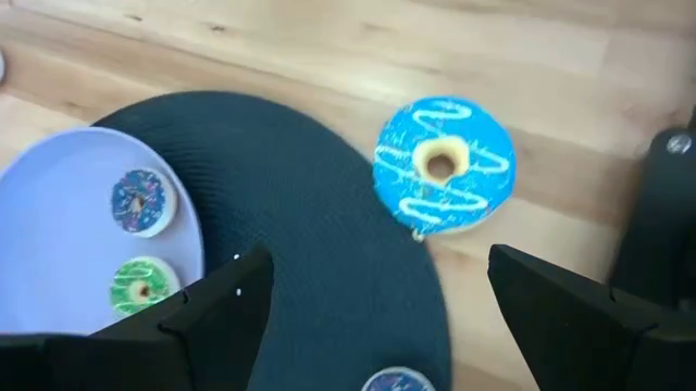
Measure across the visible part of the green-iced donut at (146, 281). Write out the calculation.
Real size ≈ 4.7 cm
Edge pixels: (110, 298), (169, 268)
Size in pixels = √((169 - 110)² + (298 - 268)²) = 66 px
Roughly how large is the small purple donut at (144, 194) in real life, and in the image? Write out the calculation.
Real size ≈ 4.8 cm
Edge pixels: (120, 225), (167, 179)
Size in pixels = √((167 - 120)² + (225 - 179)²) = 66 px
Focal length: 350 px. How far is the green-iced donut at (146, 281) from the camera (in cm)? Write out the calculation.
Depth = focal length · real size / size in pixels = 350 · 4.7 / 66 = 24.9 cm
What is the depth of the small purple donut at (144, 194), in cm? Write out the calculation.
Depth = focal length · real size / size in pixels = 350 · 4.8 / 66 = 25.5 cm
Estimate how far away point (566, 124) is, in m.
0.219
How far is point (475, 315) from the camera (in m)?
0.221
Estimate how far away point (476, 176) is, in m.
0.198
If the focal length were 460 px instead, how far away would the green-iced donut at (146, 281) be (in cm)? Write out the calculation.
Depth = focal length · real size / size in pixels = 460 · 4.7 / 66 = 32.8 cm
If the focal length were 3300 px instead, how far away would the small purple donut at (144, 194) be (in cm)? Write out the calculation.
Depth = focal length · real size / size in pixels = 3300 · 4.8 / 66 = 240.0 cm
